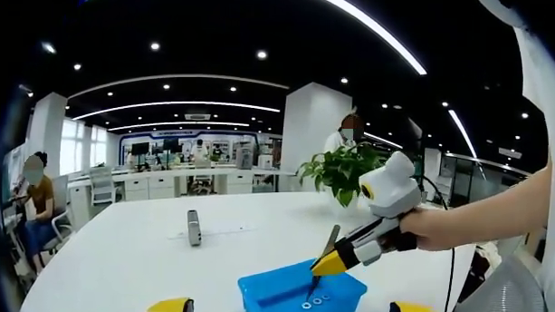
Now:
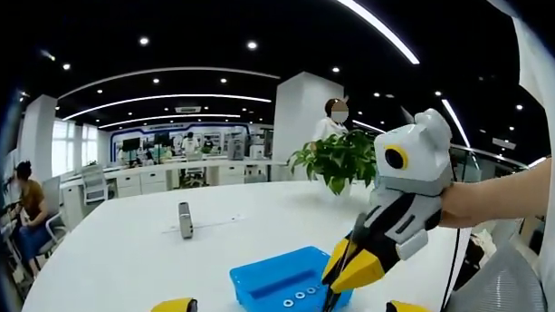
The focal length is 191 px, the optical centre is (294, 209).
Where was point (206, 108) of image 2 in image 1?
[216, 116]
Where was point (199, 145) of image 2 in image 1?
[208, 153]
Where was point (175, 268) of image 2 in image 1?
[182, 275]
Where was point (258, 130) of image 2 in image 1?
[267, 139]
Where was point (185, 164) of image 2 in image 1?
[193, 171]
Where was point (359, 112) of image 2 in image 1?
[367, 124]
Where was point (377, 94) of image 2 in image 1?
[385, 106]
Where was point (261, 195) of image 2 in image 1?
[269, 205]
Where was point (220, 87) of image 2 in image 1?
[229, 95]
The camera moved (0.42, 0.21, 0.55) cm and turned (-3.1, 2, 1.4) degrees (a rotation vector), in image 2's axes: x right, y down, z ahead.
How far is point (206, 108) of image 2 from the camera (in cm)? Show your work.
Match in image 1: (216, 116)
Lens distortion: too large to triangulate
Depth by eye ≈ 444.6 cm
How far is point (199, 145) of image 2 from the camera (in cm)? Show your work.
Match in image 1: (208, 153)
Lens distortion: too large to triangulate
Depth by eye ≈ 460.5 cm
